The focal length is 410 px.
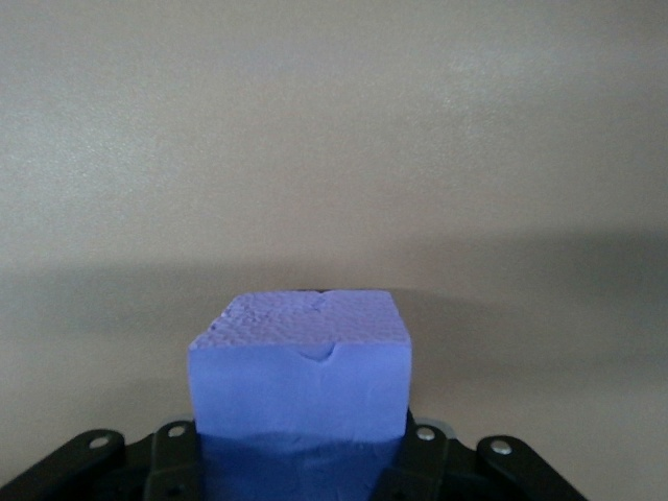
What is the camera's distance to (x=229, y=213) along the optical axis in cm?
16.9

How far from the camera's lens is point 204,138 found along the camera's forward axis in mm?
165

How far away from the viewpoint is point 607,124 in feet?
0.53

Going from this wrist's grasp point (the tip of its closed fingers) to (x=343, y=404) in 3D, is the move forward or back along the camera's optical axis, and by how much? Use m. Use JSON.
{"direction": "back", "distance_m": 0.053}

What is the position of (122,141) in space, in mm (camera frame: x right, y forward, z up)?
(-88, 165, 47)

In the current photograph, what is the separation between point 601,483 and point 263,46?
0.24 meters

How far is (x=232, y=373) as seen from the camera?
0.356 ft

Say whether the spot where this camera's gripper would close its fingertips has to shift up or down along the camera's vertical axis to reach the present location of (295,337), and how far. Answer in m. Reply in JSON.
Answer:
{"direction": "up", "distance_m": 0.039}

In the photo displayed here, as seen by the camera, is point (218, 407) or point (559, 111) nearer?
point (218, 407)

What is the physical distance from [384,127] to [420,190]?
29 mm

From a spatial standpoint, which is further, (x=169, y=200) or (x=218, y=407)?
(x=169, y=200)

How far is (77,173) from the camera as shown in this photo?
0.549 ft

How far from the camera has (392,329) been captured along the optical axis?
0.12m

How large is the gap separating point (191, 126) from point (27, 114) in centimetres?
6.8

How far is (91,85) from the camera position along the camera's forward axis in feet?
0.53

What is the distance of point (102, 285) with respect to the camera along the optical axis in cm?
17.4

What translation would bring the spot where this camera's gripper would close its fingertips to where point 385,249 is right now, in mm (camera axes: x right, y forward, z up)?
(31, 6, 64)

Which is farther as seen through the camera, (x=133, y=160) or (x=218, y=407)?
(x=133, y=160)

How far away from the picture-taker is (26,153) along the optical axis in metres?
0.17

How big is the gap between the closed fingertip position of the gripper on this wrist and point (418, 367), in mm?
49

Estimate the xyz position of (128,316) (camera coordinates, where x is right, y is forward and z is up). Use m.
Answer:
(-0.091, 0.175, -0.027)

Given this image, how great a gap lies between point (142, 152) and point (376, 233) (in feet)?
0.34

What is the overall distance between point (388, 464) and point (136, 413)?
0.13 metres

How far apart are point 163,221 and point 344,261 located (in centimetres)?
7.8

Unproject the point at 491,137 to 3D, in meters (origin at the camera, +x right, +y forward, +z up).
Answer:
(0.063, 0.164, 0.048)
